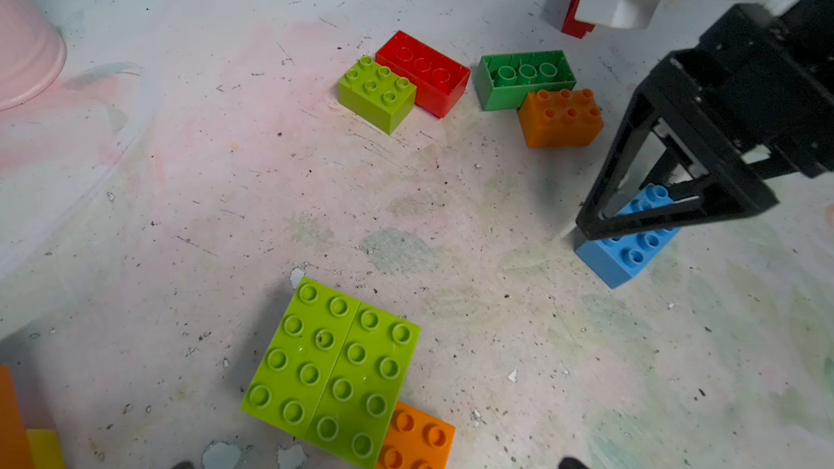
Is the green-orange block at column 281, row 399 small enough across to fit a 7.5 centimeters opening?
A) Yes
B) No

A

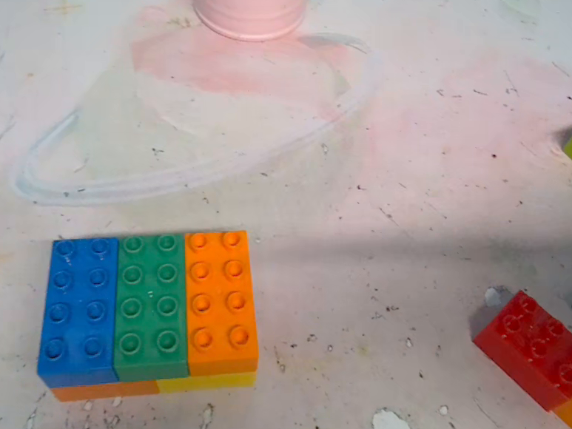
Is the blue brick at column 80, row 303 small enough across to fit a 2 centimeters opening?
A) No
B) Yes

A

